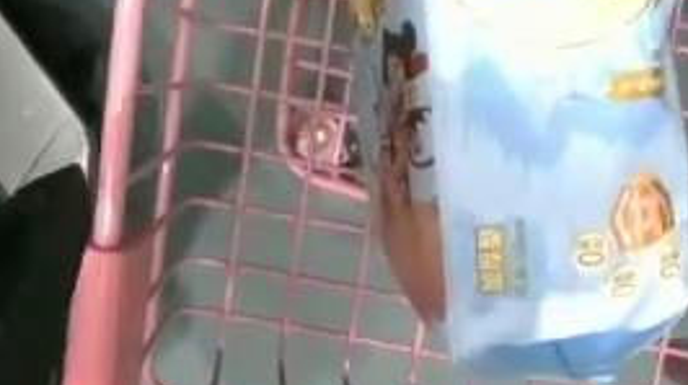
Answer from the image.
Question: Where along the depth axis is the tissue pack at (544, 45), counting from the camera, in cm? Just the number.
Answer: 23.1

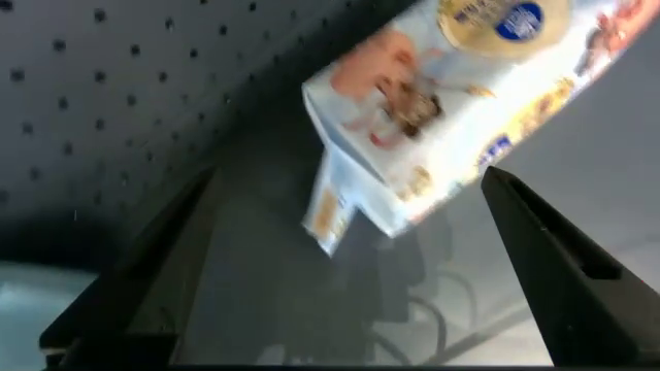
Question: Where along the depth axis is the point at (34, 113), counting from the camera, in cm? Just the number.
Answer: 20.3

